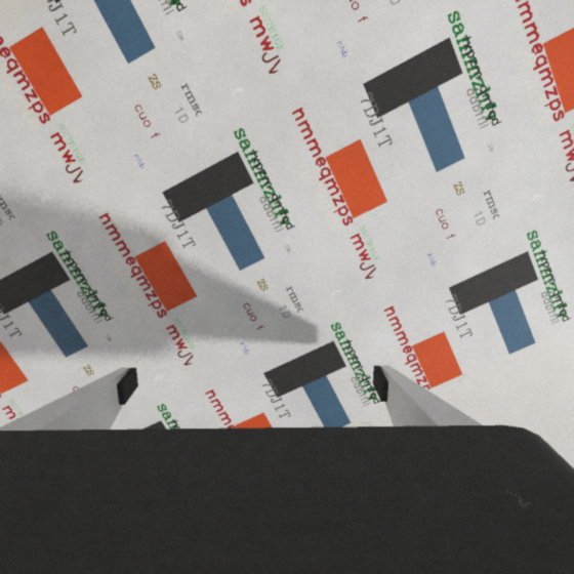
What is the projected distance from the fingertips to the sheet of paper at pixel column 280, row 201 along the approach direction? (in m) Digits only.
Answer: 0.027
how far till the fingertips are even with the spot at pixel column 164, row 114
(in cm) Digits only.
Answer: 2.9
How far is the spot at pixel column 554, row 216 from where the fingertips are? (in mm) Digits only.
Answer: 138
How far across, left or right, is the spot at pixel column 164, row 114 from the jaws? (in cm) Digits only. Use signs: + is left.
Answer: +3.6
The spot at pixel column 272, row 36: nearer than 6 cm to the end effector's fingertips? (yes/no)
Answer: No
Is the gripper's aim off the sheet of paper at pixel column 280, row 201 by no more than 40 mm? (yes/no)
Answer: No
